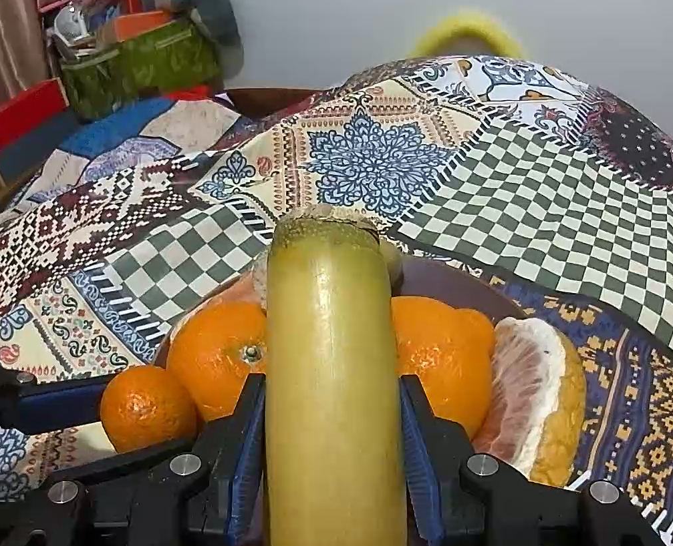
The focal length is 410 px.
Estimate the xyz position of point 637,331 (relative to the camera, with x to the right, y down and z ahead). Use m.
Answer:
(0.180, 0.033, 0.197)

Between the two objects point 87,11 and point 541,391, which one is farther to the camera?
point 87,11

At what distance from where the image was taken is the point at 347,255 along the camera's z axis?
0.375 ft

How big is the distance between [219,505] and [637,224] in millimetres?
340

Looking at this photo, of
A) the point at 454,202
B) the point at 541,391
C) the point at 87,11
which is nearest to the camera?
the point at 541,391

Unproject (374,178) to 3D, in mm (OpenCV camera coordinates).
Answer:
(31, -77, 331)

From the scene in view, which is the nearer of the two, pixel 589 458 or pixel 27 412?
pixel 27 412

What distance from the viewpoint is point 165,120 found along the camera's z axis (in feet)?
2.79

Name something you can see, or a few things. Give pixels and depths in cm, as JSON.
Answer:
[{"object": "pomelo wedge", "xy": [530, 399], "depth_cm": 12.9}, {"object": "yellow-green stalk", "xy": [331, 413], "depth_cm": 9.3}]

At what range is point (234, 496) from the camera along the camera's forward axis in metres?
0.07

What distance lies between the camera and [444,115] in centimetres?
37.5

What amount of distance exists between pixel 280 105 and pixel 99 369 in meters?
0.75

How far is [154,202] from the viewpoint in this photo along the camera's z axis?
0.30m

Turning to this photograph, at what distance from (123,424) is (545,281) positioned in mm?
235

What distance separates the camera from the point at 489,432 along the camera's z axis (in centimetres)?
13.3

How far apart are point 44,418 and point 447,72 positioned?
0.46 meters

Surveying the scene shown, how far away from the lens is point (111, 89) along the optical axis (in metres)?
1.25

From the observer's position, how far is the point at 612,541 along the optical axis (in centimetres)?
4.9
